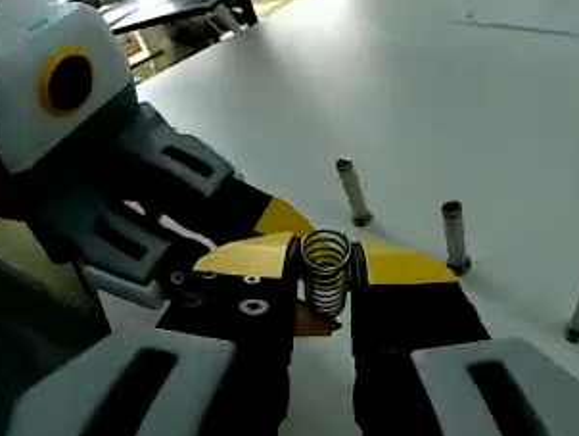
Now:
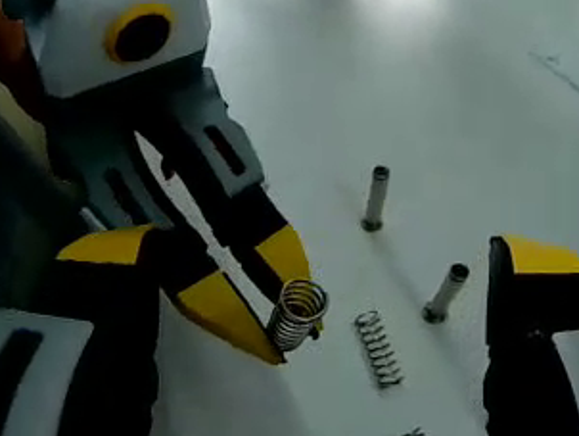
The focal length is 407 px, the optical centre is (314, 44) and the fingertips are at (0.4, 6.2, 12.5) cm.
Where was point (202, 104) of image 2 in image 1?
[151, 132]
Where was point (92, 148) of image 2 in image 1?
[71, 209]
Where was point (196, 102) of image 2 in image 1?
[145, 132]
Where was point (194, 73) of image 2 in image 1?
[132, 109]
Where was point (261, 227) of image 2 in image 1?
[251, 209]
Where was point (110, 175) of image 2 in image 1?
[97, 227]
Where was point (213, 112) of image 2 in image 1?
[164, 135]
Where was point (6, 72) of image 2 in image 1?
out of view
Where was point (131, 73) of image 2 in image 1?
[76, 126]
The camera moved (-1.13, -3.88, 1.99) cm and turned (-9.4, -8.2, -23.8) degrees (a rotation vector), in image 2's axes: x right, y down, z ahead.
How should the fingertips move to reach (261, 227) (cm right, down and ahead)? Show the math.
Match in image 1: (251, 209)
Lens distortion: large, but it mostly cancels out here
Without the rotation = (251, 209) rotated by (9.4, 8.2, 23.8) degrees = (266, 110)
Shift in y = 110 - 227 = -117 px
Pixels from centre = 110 - 44 = 66 px
Depth = (focal length · move down - pixels from centre · move ahead) / shift = (407 · (-3.88) - 66 · 1.99) / (-117) = (-1579.16 - 131.34) / (-117) = -1710.5 / (-117) = 14.6 cm
Right of the camera ≈ -2.0 cm
Down from the camera ≈ 7.1 cm
Offset = (right, down, depth) - fingertips = (-2.0, 7.1, 14.6) - (0.4, 6.2, 12.5) = (-2.4, 0.9, 2.1) cm
Between the fingers? no
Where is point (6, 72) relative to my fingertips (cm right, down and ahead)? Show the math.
Match in image 1: out of view, so can't triangulate
Estimated depth ≈ 18.6 cm
Right of the camera ≈ -17.8 cm
Down from the camera ≈ 1.6 cm
Offset = (right, down, depth) - fingertips = (-17.8, 1.6, 18.6) - (0.4, 6.2, 12.5) = (-18.2, -4.6, 6.1) cm
Between the fingers? no
